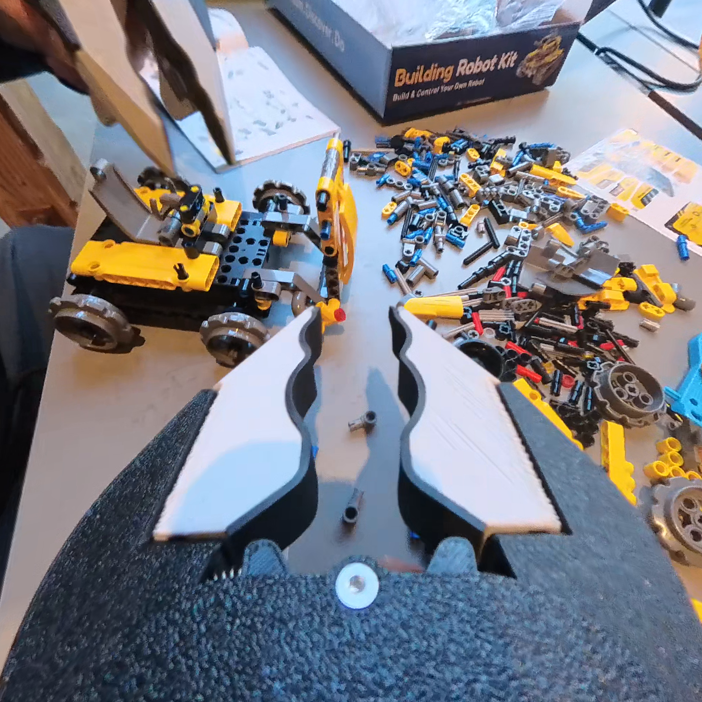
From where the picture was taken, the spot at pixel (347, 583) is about 53mm away.
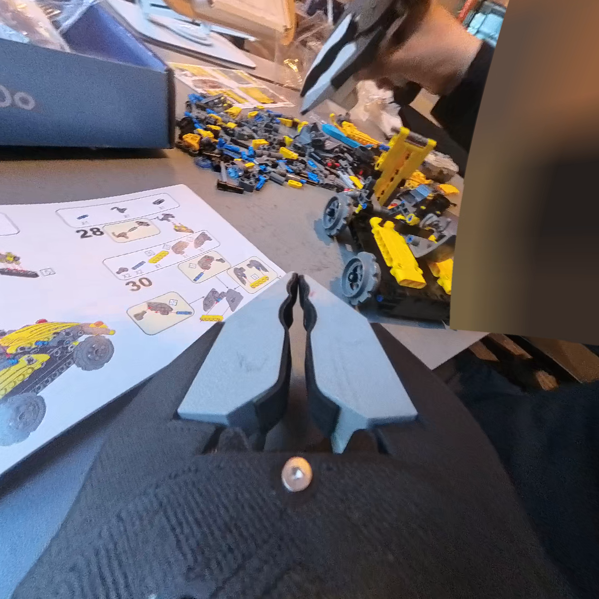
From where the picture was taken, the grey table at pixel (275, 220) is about 230mm away.
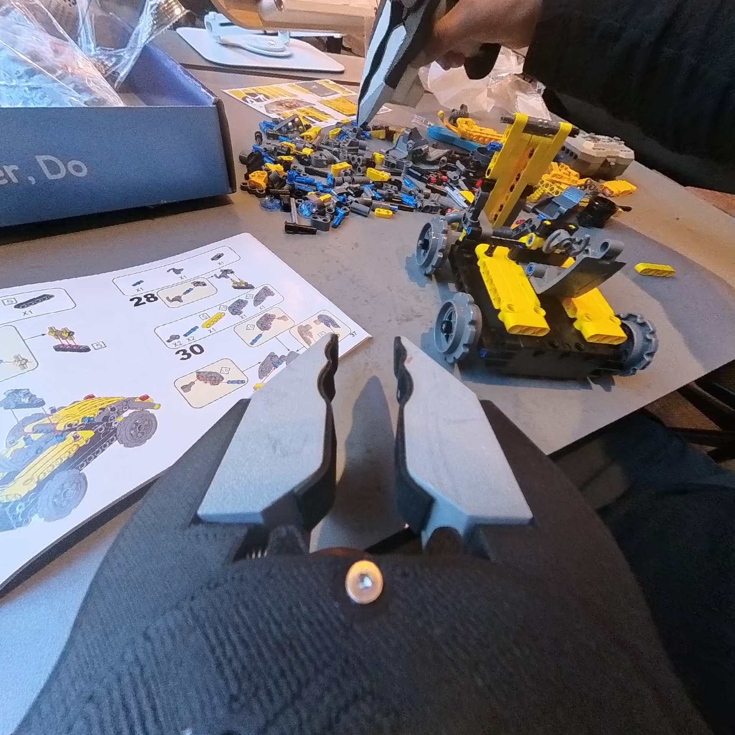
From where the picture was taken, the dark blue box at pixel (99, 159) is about 178mm away.
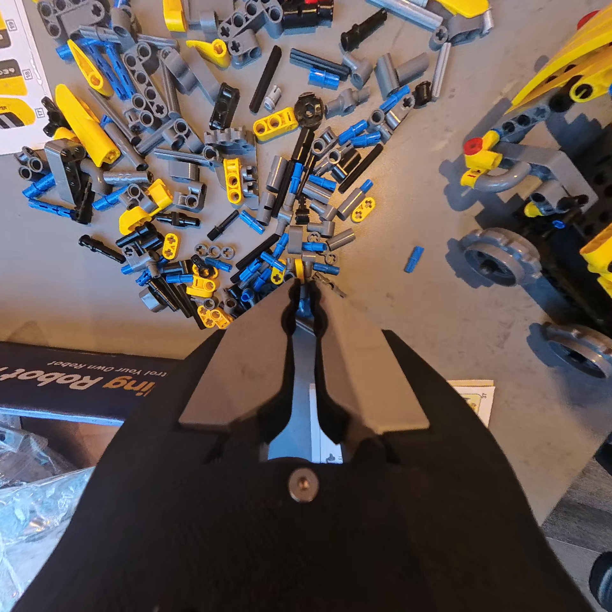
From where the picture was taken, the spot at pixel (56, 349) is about 169mm away.
